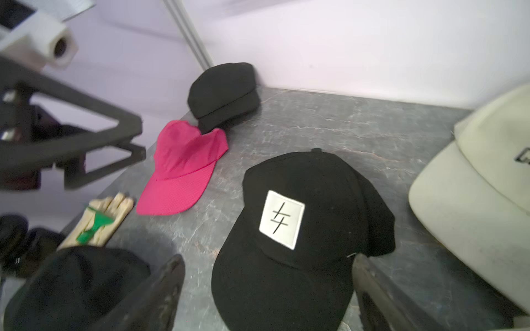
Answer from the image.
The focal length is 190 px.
Is the pink cap at (188, 153) leftward or rightward of the gripper?
=> left
Test item: indicate whether the black fabric baseball cap at (315, 216) is located left or right of the gripper.
=> right
What is the forward (approach-axis) distance from the jaw tips to the pink cap at (188, 153)? I need it in mm.
=> 278 mm
